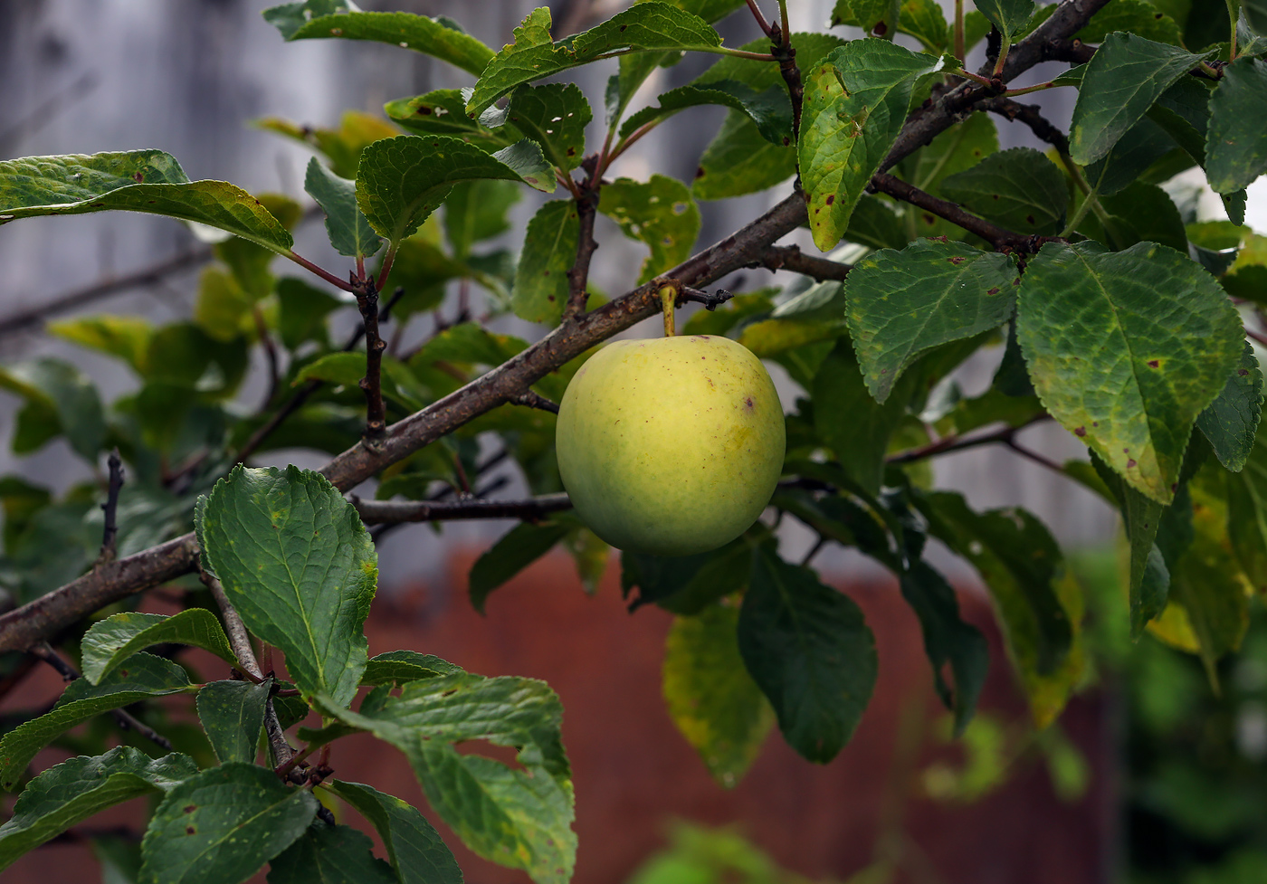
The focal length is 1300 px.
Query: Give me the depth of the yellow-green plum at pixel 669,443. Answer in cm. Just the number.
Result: 26.7
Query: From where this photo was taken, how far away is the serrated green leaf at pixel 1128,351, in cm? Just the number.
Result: 23.8
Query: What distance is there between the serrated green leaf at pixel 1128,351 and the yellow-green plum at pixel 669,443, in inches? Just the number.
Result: 3.5
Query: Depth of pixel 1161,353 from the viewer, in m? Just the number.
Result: 0.235
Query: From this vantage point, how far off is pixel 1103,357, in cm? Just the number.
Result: 23.8
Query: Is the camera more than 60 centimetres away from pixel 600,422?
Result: nope
